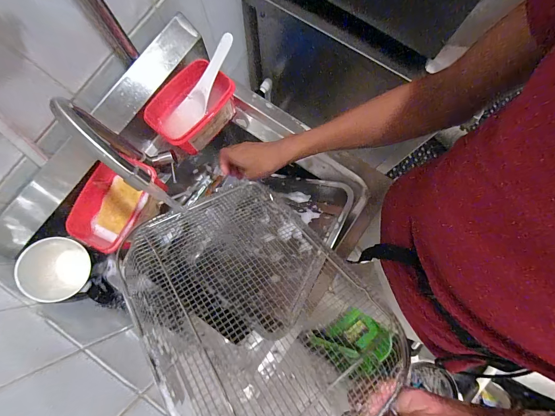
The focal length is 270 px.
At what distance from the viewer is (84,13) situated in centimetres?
38.0

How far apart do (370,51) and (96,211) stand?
2.067 feet

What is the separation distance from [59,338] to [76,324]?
0.165ft

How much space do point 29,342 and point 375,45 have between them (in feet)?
2.482

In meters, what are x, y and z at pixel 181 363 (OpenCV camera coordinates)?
(-0.092, 0.150, 0.262)

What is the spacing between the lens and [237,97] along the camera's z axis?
56.9cm

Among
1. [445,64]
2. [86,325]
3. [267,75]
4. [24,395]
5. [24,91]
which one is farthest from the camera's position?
[267,75]

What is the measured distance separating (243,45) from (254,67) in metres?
0.079

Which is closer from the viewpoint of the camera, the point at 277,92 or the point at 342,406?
the point at 342,406

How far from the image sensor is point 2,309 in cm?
34.9

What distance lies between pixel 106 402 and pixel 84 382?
3.8 cm

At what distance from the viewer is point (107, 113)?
46.6 centimetres

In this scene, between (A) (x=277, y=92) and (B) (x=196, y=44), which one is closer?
(B) (x=196, y=44)

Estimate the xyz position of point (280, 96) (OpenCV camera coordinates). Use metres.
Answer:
(0.011, -0.377, 0.921)

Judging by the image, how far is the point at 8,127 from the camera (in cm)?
36.9

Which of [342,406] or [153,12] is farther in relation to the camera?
[153,12]

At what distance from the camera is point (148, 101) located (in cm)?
49.1

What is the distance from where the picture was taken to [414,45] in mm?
549

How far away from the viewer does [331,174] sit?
21.41 inches

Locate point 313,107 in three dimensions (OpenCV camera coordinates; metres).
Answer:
(0.128, -0.356, 0.962)

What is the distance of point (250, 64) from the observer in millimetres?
829

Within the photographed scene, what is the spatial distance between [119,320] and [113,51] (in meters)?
0.453

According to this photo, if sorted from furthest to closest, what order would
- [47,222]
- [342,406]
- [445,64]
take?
[445,64]
[47,222]
[342,406]
